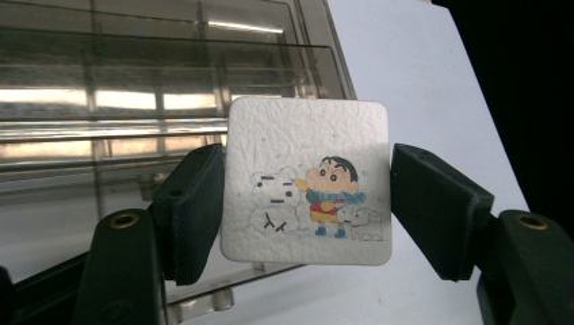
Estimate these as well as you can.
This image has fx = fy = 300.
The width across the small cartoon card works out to 2.0 inches.
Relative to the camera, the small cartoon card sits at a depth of 3.5 inches.
